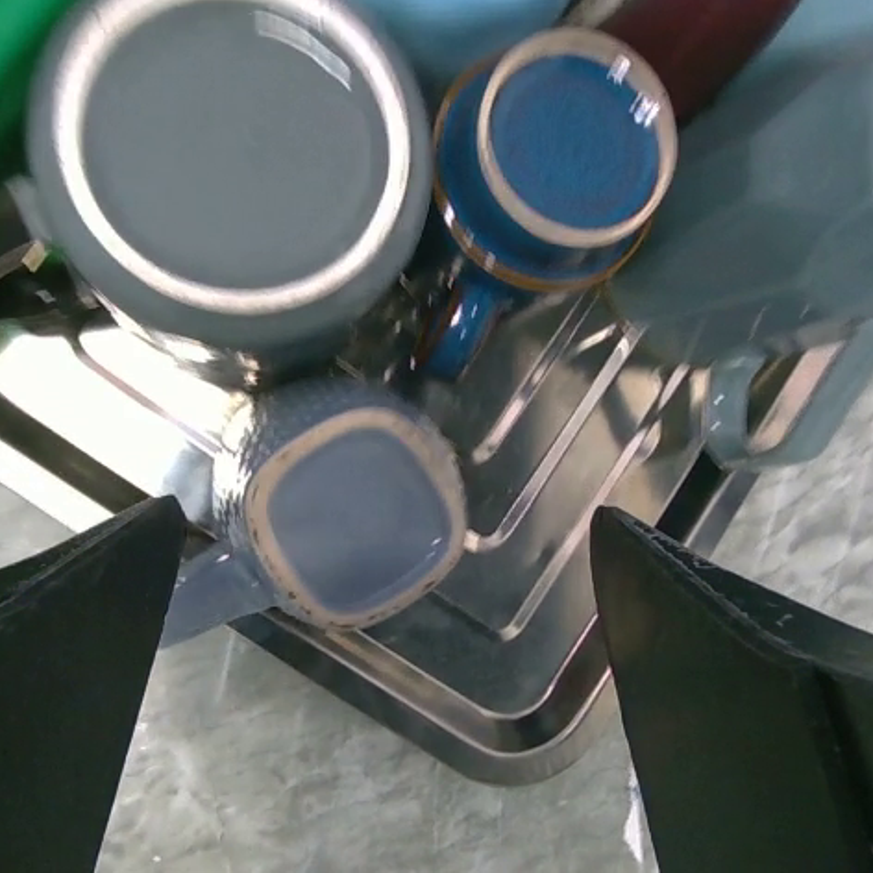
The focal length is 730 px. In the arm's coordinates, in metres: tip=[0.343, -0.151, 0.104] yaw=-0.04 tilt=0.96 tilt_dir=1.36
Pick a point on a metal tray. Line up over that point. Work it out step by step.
Metal tray: pixel (565, 424)
Spot straight below the gripper: (381, 519)
Error right in the image ≈ 0.082 m
Error up in the image ≈ 0.027 m
Image right, in the arm's axes = (cos(yaw), sin(yaw)) = (cos(-0.04), sin(-0.04)) = (0.999, -0.040)
Image up, in the arm's axes = (-sin(yaw), cos(yaw)) = (0.040, 0.999)
Move = error right × image right + error up × image up = 0.082 × (0.999, -0.040) + 0.027 × (0.040, 0.999) = (0.083, 0.024) m
Goal = tip + move = (0.343, -0.151) + (0.083, 0.024) = (0.426, -0.127) m
Length of the move = √(0.083² + 0.024²) = 0.086 m
Lined up already (within 0.02 m)? 0.086 ≥ 0.02, so no
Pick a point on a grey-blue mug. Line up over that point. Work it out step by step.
Grey-blue mug: pixel (337, 526)
Spot straight below the gripper: (381, 519)
Error right in the image ≈ -0.009 m
Error up in the image ≈ -0.002 m
Image right, in the arm's axes = (cos(yaw), sin(yaw)) = (cos(-0.04), sin(-0.04)) = (0.999, -0.040)
Image up, in the arm's axes = (-sin(yaw), cos(yaw)) = (0.040, 0.999)
Move = error right × image right + error up × image up = -0.009 × (0.999, -0.040) + (-0.002) × (0.040, 0.999) = (-0.009, -0.002) m
Goal = tip + move = (0.343, -0.151) + (-0.009, -0.002) = (0.334, -0.153) m
Length of the move = √((-0.009)² + (-0.002)²) = 0.009 m
Lined up already (within 0.02 m)? 0.009 < 0.02, so yes
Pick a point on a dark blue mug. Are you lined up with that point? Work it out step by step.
Dark blue mug: pixel (555, 137)
Spot straight below the gripper: (381, 519)
Error right in the image ≈ 0.042 m
Error up in the image ≈ 0.088 m
Image right, in the arm's axes = (cos(yaw), sin(yaw)) = (cos(-0.04), sin(-0.04)) = (0.999, -0.040)
Image up, in the arm's axes = (-sin(yaw), cos(yaw)) = (0.040, 0.999)
Move = error right × image right + error up × image up = 0.042 × (0.999, -0.040) + 0.088 × (0.040, 0.999) = (0.045, 0.086) m
Goal = tip + move = (0.343, -0.151) + (0.045, 0.086) = (0.388, -0.065) m
Length of the move = √(0.045² + 0.086²) = 0.097 m
Lined up (within 0.02 m)? 0.097 ≥ 0.02, so no
